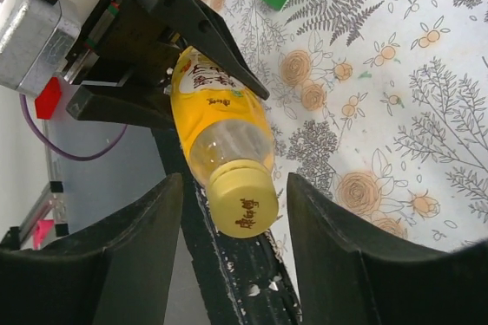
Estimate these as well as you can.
<question>What lateral offset separates the bottle from the gripper's fingertips?</question>
<answer>left 0.2in</answer>
<question>From the tips of the fingers, how far forward along the approach axis is the bottle?</question>
<answer>1.2in</answer>
